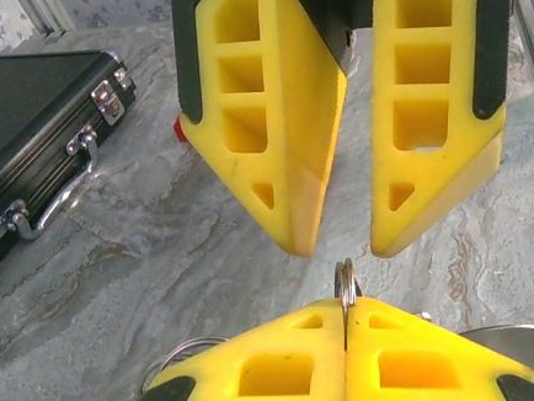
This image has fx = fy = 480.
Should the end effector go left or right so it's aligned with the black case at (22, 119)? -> Left
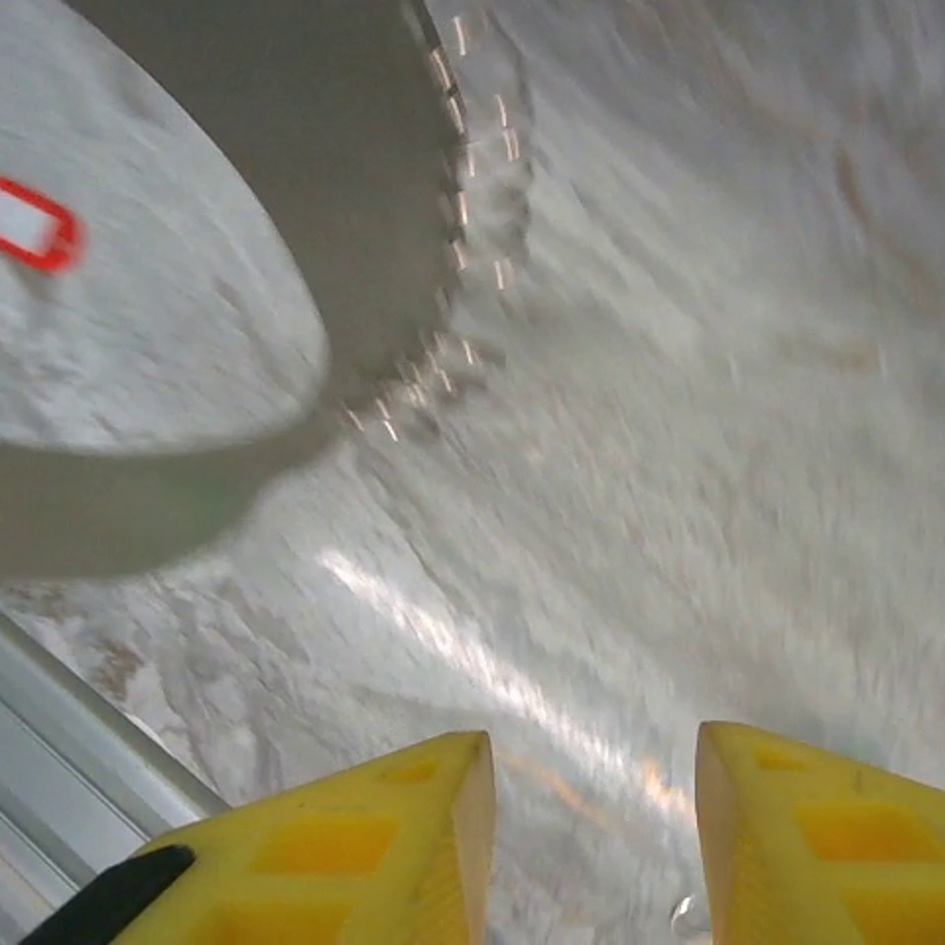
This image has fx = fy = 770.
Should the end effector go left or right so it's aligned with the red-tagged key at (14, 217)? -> Left
